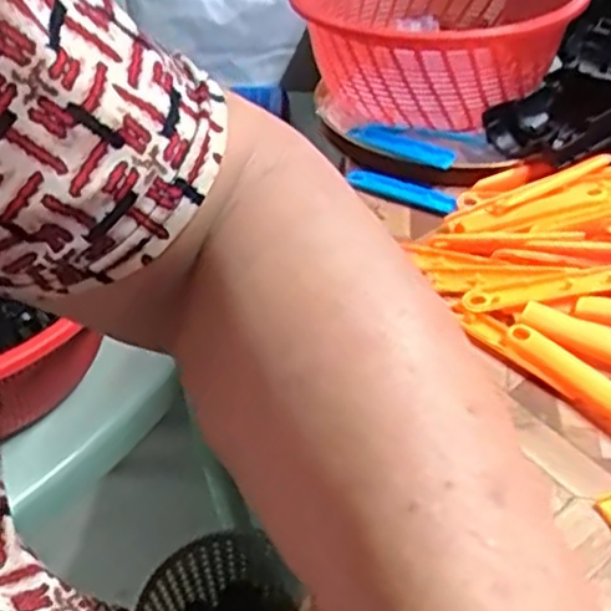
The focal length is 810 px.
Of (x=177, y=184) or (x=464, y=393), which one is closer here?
(x=464, y=393)

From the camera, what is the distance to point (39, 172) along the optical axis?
21.7 cm

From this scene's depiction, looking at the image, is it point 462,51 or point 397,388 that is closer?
point 397,388

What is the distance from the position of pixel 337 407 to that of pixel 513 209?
253 millimetres

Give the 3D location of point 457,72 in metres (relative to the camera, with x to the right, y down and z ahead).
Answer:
(0.086, -0.132, 0.457)

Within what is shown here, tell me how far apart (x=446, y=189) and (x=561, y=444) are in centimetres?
17.9

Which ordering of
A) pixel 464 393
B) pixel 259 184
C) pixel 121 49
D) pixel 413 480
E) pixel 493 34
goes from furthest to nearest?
pixel 493 34, pixel 259 184, pixel 121 49, pixel 464 393, pixel 413 480

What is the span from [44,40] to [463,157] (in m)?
0.304

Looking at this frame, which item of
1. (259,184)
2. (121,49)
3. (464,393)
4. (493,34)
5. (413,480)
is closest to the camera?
(413,480)

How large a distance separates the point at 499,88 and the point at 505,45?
2.6cm

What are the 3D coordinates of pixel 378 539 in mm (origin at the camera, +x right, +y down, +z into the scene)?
(16, 52, 181)

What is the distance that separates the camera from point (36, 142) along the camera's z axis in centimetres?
21.4

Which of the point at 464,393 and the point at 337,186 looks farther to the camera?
the point at 337,186

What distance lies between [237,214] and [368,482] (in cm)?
10.2

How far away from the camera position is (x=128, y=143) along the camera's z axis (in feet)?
0.753

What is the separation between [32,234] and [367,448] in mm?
111

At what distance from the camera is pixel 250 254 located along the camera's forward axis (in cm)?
24.4

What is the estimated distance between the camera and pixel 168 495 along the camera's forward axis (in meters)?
1.055

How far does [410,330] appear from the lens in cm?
21.8

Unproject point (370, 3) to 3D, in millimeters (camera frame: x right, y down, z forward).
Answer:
(46, -213, 566)

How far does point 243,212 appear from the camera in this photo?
0.254 metres

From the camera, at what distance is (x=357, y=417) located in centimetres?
20.2

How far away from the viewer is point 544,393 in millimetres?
349
